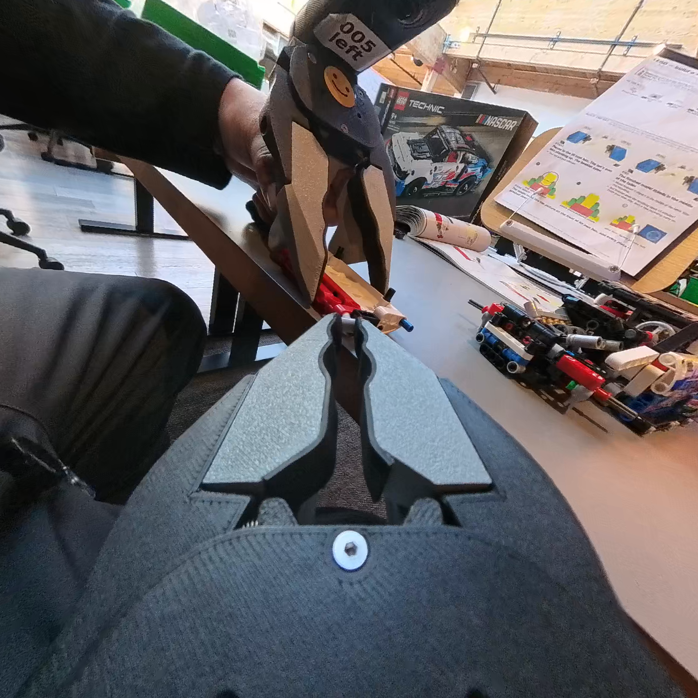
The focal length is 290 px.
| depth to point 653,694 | 39 mm |
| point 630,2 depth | 3835 mm |
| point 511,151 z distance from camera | 624 mm |
